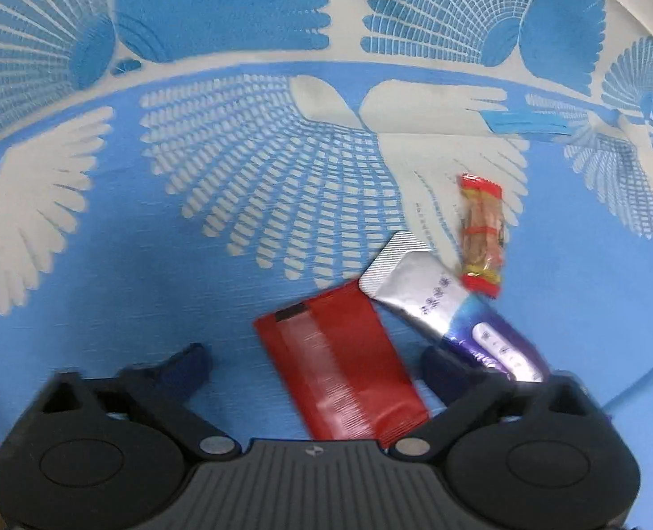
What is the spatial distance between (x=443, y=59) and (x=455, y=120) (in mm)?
56

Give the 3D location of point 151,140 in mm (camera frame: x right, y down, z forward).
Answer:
(-103, -74, 168)

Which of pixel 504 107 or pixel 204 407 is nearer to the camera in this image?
pixel 204 407

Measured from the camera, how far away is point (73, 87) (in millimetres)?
151

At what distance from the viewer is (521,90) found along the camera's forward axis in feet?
0.725

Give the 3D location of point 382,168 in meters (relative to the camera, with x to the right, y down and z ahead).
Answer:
(0.032, -0.054, 0.180)

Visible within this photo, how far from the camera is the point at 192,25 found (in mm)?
151

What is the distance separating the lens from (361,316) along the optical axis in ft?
0.500

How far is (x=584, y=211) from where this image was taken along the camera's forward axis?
0.194 metres

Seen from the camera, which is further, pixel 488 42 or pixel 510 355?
pixel 488 42

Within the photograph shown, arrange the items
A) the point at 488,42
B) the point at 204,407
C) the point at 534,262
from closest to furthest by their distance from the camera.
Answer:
1. the point at 204,407
2. the point at 534,262
3. the point at 488,42

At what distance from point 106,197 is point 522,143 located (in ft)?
0.922

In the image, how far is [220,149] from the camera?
171mm

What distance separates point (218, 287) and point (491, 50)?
0.869 ft

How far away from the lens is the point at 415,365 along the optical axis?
14.9 cm

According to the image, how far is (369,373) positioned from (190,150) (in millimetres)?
151

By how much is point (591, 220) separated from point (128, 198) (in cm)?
31.4

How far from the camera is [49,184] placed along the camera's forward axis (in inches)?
6.05

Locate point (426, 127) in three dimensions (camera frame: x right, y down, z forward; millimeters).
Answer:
(64, -88, 193)

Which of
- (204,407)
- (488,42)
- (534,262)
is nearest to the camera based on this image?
(204,407)

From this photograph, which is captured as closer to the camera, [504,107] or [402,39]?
[402,39]

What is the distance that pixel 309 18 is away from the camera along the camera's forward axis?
16.7cm

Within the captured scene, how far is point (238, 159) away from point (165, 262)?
68mm
